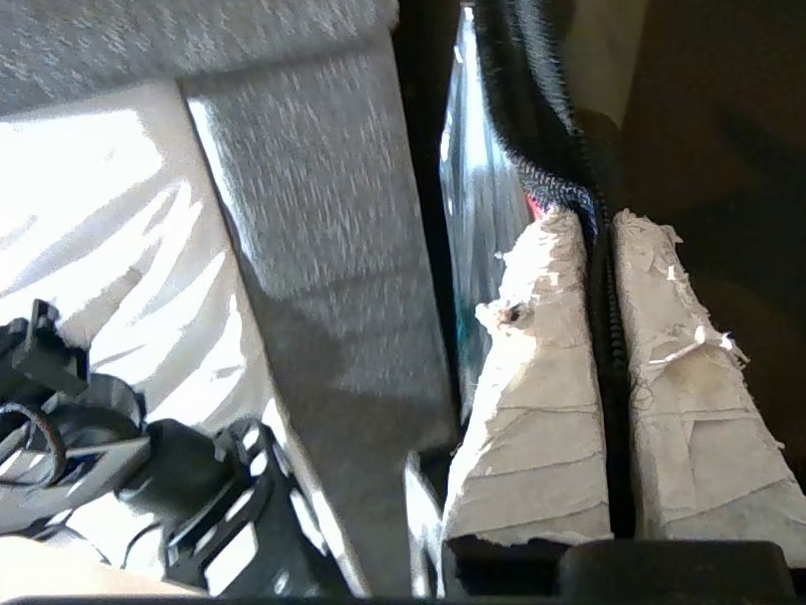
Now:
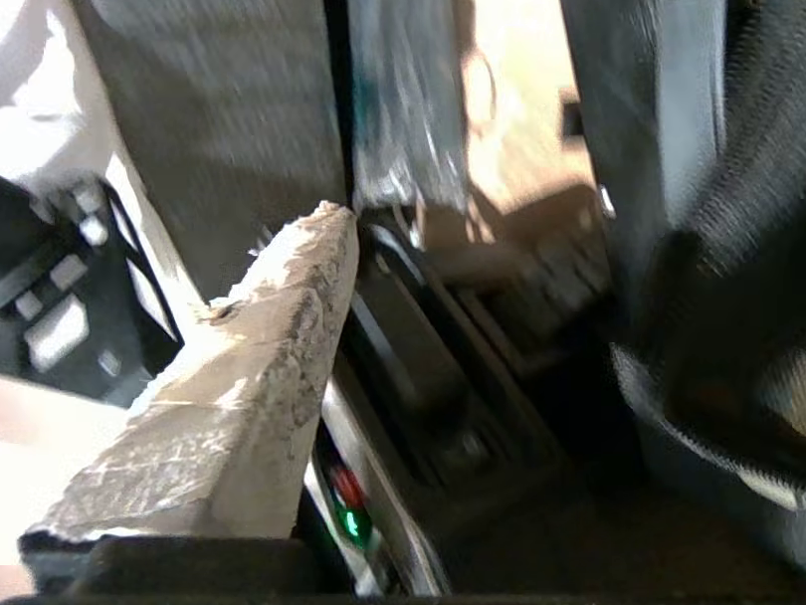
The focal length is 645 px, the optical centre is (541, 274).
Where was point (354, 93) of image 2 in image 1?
[457, 317]
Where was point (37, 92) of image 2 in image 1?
[216, 355]
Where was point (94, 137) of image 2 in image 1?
[253, 385]
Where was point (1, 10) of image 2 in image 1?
[195, 297]
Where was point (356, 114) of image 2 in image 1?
[459, 335]
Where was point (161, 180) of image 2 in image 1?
[302, 413]
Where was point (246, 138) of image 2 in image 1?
[369, 368]
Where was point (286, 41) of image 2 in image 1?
[400, 285]
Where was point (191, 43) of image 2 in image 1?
[328, 298]
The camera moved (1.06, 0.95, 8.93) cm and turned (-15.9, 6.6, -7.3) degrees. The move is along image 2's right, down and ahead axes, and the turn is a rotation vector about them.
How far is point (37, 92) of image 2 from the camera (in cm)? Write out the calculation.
Same point in image 1: (216, 355)
Lens distortion: small
Corrected for the turn = (216, 355) rotated by (15.9, -6.6, 7.3) degrees = (115, 124)
Parallax in x = 115 - 37 = 78 px
Pixels from centre = 115 - 541 = -426 px
Depth = (focal length × move right - pixels from centre × move ahead) / parallax = (645 × 1.06 - (-426) × 8.93) / 78 = (683.7 - (-3804.18)) / 78 = 4487.88 / 78 = 57.5 cm
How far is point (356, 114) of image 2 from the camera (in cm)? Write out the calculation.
Same point in image 1: (459, 335)
Lens distortion: small
Corrected for the turn = (459, 335) rotated by (15.9, -6.6, 7.3) degrees = (384, 138)
Parallax in x = 384 - 356 = 28 px
Pixels from centre = 384 - 541 = -157 px
Depth = (focal length × move right - pixels from centre × move ahead) / parallax = (645 × 1.06 - (-157) × 8.93) / 28 = (683.7 - (-1402.01)) / 28 = 2085.71 / 28 = 74.5 cm
